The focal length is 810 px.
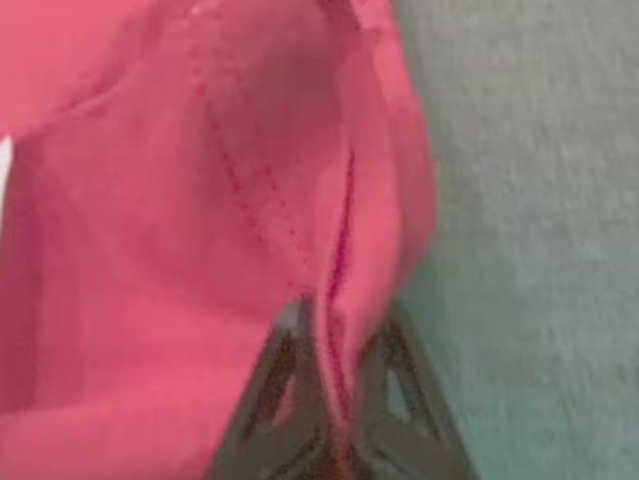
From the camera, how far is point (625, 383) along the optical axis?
0.143 m

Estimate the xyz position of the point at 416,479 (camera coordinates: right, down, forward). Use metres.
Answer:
(0.009, 0.023, 0.077)

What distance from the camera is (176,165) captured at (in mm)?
146

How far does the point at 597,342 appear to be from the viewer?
147 mm

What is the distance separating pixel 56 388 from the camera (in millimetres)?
140

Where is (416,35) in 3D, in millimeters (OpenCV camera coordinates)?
(23, -48, 190)

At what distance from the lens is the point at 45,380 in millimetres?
141

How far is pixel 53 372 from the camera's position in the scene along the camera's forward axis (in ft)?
0.468

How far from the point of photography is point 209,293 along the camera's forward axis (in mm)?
145

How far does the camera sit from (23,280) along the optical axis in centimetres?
15.1

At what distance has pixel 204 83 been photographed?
0.143 meters

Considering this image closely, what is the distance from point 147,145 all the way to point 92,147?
1.7 cm

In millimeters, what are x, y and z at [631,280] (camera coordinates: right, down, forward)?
(59, 8, 152)
